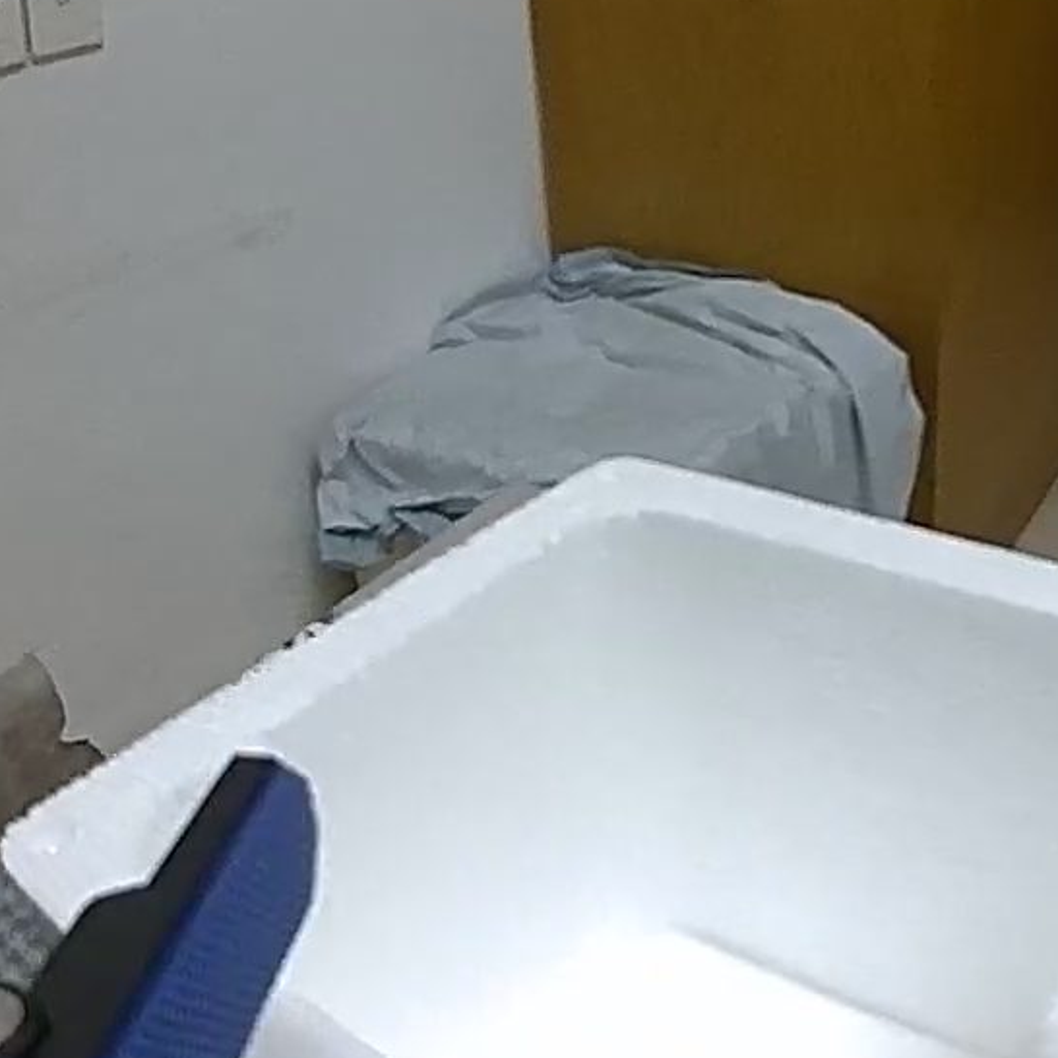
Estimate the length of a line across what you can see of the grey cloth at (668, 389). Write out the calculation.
True span ≈ 68.5 cm
Edge pixels: (331, 423), (908, 366)
Span in the image = √((908 - 331)² + (423 - 366)²) = 580 px
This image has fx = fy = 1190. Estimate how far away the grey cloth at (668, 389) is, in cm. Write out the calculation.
Distance from the camera = focal length · true span / span in the image = 1190 · 68.5 / 580 = 140.5 cm
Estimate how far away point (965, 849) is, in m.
0.253
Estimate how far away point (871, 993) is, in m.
0.288
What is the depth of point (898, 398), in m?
1.414
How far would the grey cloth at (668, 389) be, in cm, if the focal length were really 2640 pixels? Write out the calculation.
Distance from the camera = focal length · true span / span in the image = 2640 · 68.5 / 580 = 311.8 cm
